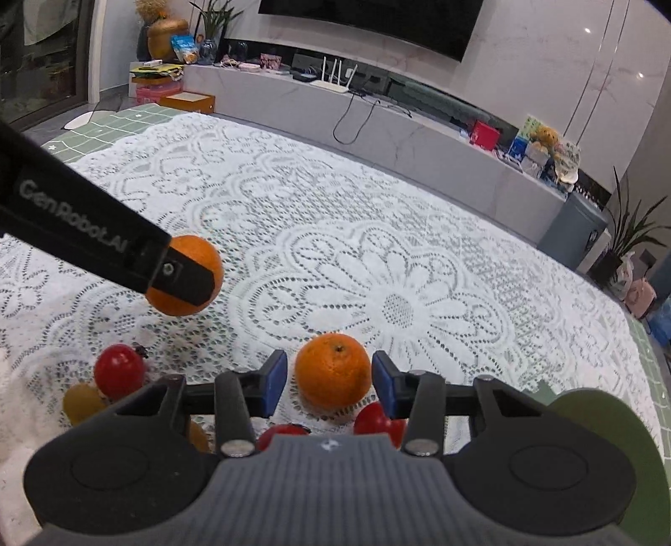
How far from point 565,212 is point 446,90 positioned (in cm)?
90.5

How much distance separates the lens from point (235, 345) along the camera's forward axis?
0.196 metres

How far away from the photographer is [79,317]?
171mm

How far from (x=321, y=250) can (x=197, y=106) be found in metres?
1.821

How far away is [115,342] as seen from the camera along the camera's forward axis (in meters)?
0.170

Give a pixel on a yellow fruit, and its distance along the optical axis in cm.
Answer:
[82,403], 11.6 cm

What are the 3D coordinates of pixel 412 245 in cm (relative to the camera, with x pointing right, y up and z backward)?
(8.7, 4.0, -33.1)

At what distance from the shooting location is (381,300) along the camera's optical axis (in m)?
0.257

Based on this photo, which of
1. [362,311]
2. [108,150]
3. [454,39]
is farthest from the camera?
[454,39]

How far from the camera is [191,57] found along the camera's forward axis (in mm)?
1534

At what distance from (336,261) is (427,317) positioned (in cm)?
9.5

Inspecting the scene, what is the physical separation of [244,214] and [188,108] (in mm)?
1736

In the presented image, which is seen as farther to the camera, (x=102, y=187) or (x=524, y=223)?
(x=524, y=223)

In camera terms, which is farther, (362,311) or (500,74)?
(500,74)

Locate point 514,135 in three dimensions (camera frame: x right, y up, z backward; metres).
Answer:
(1.057, 0.844, -1.441)

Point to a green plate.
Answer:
[607, 424]

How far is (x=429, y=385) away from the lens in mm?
91

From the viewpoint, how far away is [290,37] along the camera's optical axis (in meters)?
1.488

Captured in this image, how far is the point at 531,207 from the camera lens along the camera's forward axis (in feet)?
4.554
